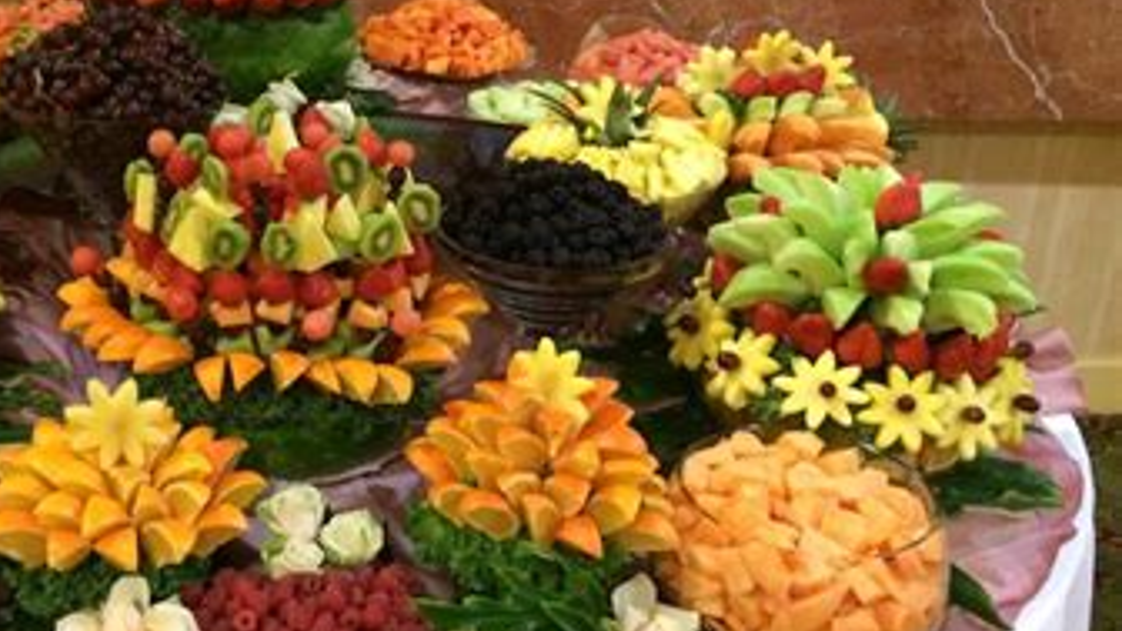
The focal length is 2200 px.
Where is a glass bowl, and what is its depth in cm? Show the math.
Pixel: (809, 559)
Opposite edges: (679, 535), (946, 585)
Size in pixels = √((946 - 679)² + (585 - 535)²) = 272 px
True size ≈ 25.2 cm
Distance from the camera = focal length · true size / size in pixels = 2200 · 25.2 / 272 = 203.8 cm
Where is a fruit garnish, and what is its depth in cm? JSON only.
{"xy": [115, 489], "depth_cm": 206.3}
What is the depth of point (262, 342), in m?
2.248
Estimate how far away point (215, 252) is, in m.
2.211
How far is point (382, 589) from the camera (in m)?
2.024
